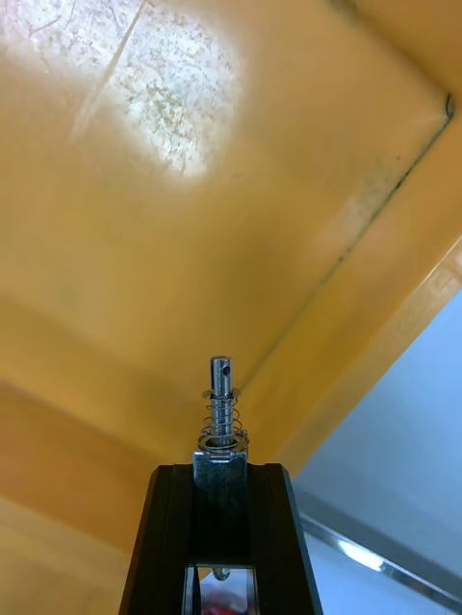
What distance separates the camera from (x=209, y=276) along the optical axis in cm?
21.2

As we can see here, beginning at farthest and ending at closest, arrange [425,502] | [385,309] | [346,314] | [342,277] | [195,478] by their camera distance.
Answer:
[425,502]
[342,277]
[346,314]
[385,309]
[195,478]

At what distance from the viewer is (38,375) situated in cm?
22.8

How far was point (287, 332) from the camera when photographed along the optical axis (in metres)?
0.223

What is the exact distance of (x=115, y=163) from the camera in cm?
19.3

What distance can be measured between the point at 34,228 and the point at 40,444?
0.395 ft

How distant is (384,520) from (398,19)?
31.0 cm

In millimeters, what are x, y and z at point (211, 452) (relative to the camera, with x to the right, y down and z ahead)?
(-3, 38, 93)

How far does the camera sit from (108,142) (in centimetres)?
19.0

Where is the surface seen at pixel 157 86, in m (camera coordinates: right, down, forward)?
(-0.031, -0.103, 0.183)

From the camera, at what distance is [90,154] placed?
19.1 cm

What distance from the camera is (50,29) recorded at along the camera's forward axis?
6.84 inches

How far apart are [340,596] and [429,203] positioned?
0.303 meters

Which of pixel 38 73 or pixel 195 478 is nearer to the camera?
pixel 195 478

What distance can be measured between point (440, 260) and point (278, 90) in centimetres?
11.2

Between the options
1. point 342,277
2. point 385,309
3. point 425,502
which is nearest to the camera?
point 385,309

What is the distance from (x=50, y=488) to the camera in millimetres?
193

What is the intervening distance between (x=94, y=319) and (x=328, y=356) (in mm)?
131

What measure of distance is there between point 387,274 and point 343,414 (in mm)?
65

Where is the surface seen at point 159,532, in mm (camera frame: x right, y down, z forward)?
(-13, 49, 78)

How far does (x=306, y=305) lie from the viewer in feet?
0.719

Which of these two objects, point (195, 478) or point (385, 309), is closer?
point (195, 478)

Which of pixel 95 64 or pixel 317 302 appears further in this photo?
pixel 317 302
